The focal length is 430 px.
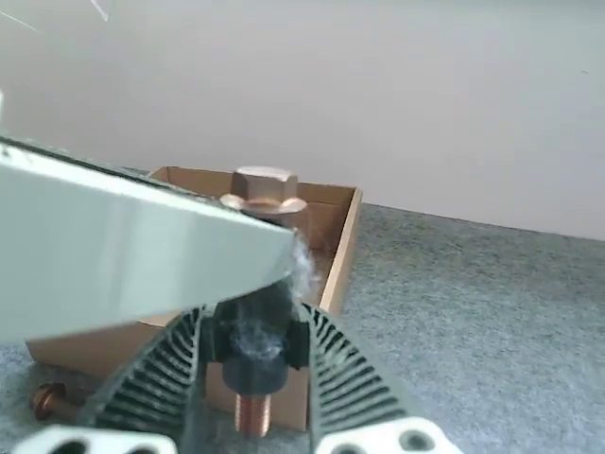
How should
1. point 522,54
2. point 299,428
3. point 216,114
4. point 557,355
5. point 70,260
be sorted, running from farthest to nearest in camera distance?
1. point 216,114
2. point 522,54
3. point 557,355
4. point 299,428
5. point 70,260

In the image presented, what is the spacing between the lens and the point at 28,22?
49.0 cm

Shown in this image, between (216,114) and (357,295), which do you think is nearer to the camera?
(357,295)

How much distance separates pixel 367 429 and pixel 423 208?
401mm

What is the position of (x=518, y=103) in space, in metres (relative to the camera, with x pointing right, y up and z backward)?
(0.185, 0.109, -0.381)

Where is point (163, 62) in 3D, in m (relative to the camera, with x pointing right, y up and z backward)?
(-0.160, 0.178, -0.466)

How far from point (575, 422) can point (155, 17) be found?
495 mm

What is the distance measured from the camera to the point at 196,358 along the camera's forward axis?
0.097 m

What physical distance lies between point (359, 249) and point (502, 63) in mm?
203

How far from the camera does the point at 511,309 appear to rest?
0.332 metres

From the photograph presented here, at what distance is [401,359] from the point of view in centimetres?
28.8

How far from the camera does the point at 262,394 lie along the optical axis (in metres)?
0.115

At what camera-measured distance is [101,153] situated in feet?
1.829

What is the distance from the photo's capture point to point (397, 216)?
46.0 centimetres

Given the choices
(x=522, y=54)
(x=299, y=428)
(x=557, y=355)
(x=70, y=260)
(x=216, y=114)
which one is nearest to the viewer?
(x=70, y=260)

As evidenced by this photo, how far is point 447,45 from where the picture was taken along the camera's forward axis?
0.375 m

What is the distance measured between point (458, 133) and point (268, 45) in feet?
0.670

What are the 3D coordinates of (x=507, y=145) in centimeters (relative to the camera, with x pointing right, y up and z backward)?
(18.5, 7.6, -40.1)

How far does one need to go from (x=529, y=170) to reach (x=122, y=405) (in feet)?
1.363

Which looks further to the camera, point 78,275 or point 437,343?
point 437,343

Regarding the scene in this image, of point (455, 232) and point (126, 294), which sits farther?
point (455, 232)

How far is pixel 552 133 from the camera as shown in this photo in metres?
0.384

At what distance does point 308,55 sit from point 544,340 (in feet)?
1.044
